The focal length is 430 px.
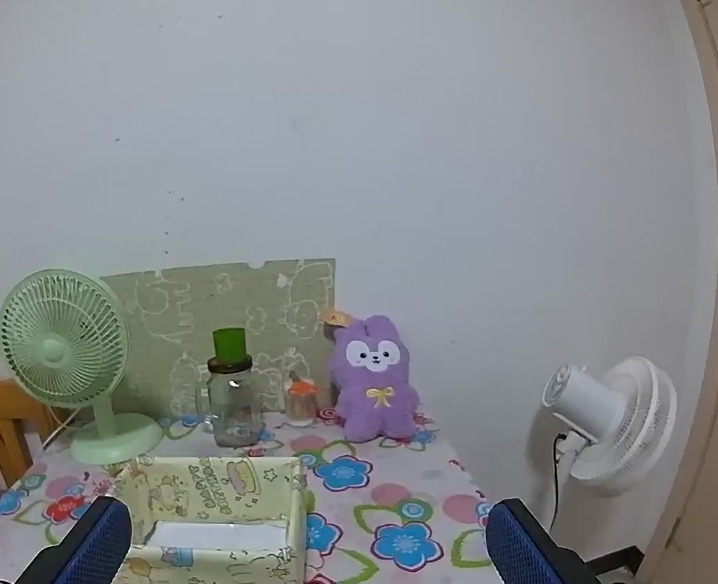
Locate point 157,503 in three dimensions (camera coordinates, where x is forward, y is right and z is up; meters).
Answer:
(0.411, -0.232, -0.238)

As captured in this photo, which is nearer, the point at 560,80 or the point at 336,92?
the point at 336,92

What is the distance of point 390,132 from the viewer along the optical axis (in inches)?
29.76

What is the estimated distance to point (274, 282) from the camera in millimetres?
761

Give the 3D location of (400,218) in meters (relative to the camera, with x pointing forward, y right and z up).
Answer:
(0.782, 0.077, 0.137)

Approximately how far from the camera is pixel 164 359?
2.433 feet

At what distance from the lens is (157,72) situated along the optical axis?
0.663 metres

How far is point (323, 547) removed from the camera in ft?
1.336

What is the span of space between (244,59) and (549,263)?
71.1cm

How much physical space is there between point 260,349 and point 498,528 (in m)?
0.713

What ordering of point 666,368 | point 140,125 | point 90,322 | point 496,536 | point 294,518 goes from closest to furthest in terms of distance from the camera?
point 496,536 → point 294,518 → point 90,322 → point 140,125 → point 666,368

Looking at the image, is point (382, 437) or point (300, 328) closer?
point (382, 437)

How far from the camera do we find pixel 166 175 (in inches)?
27.50

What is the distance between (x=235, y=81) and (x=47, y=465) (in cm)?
74.8

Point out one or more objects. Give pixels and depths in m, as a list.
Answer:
- white fan [610,417]: 0.690 m

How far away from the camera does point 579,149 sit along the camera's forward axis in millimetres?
823

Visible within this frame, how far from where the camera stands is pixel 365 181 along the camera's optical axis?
762 millimetres

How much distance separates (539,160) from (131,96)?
2.600 feet
